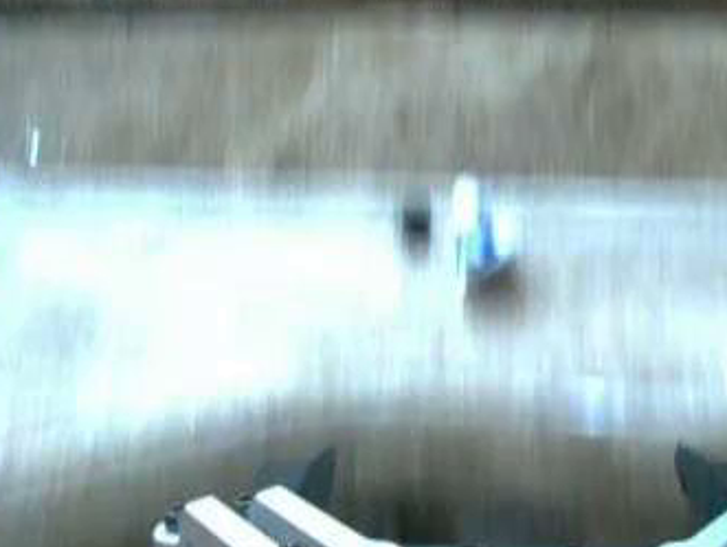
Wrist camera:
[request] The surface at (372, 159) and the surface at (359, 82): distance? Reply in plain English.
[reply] The estimated distance from the surface at (359, 82) to the surface at (372, 159) is 5.7cm.
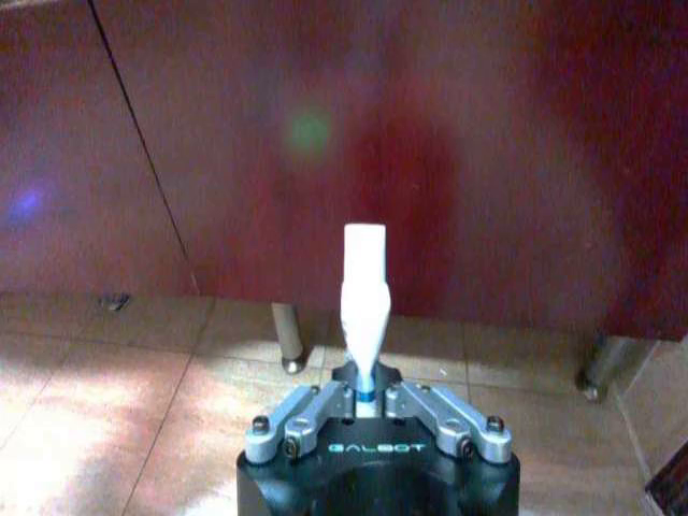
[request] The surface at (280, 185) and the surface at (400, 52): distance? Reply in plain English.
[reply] The estimated distance from the surface at (400, 52) to the surface at (280, 185) is 20.2cm.
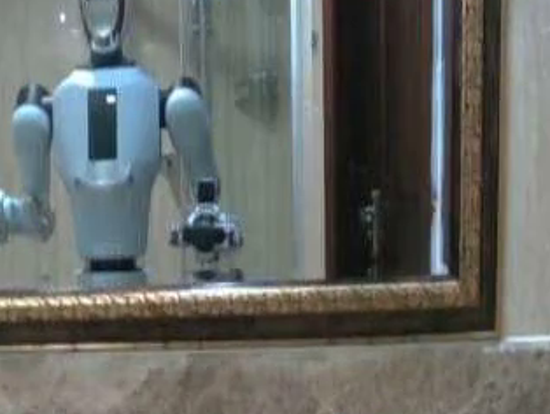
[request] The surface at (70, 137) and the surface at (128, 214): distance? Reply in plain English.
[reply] The estimated distance from the surface at (128, 214) to the surface at (70, 137) is 20.8cm.
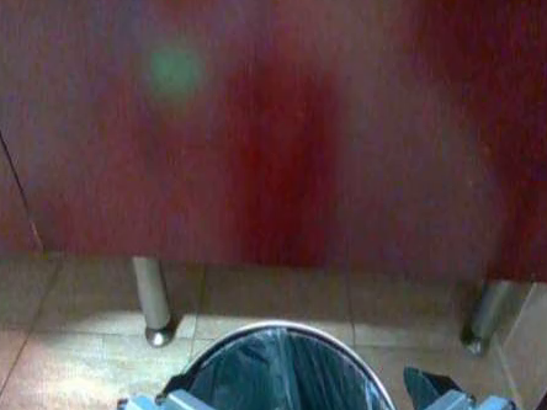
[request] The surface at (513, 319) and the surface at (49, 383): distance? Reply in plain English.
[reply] The estimated distance from the surface at (49, 383) to the surface at (513, 319) is 83.6cm.
